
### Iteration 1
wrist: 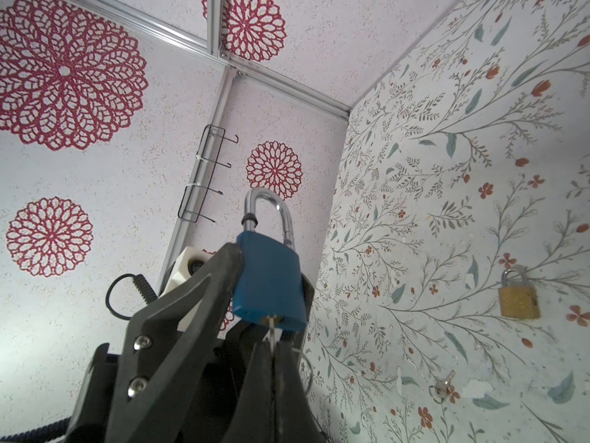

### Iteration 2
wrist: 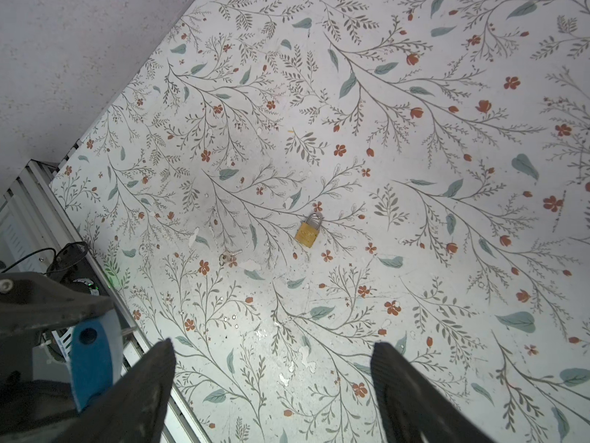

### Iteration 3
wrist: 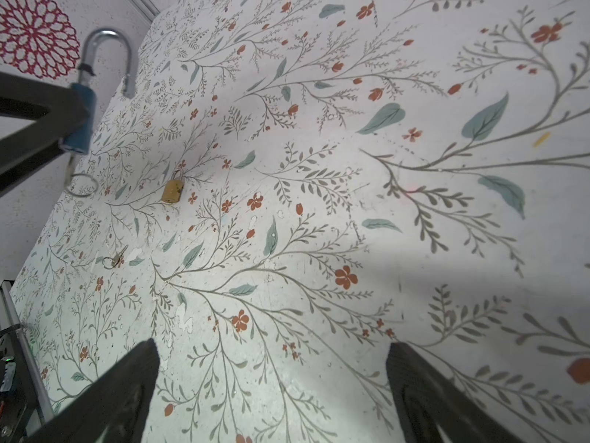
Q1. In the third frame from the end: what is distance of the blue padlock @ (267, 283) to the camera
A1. Approximately 107 mm.

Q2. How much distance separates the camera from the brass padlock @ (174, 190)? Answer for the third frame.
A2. Approximately 281 mm.


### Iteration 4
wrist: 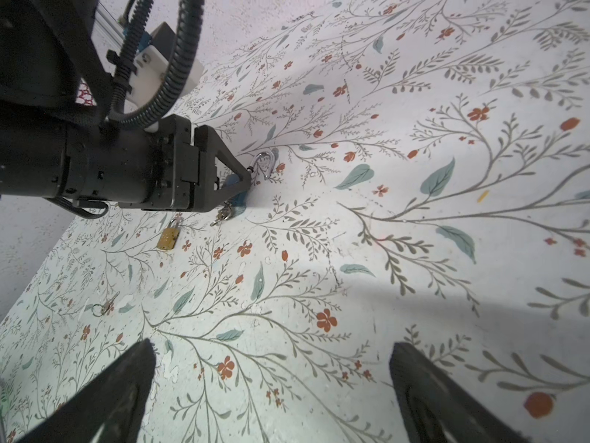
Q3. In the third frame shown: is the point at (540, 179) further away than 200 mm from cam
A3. No.

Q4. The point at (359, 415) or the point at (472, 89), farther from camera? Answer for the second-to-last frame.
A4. The point at (472, 89).

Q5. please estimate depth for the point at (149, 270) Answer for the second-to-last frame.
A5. Approximately 268 mm.

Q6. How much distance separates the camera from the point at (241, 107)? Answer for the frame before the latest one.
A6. Approximately 287 mm.

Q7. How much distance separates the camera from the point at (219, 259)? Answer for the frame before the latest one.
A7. Approximately 223 mm.

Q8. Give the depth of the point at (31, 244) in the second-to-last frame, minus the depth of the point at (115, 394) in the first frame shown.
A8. 439 mm.

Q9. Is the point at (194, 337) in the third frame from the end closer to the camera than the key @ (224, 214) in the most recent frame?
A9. No.

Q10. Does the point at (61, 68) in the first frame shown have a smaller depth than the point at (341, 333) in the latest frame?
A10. No.

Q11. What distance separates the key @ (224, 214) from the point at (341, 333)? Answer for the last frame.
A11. Approximately 175 mm.

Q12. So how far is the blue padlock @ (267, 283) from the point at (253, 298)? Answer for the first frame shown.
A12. Approximately 10 mm.

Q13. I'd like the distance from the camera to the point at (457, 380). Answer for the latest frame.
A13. Approximately 134 mm.

